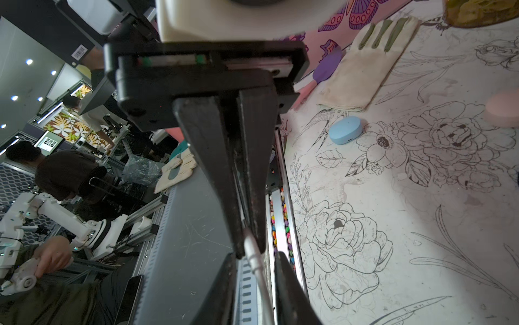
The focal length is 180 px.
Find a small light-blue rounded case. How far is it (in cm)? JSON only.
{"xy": [346, 129], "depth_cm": 34.4}
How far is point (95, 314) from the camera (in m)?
0.71
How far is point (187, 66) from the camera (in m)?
0.08
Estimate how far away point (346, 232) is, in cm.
27.9
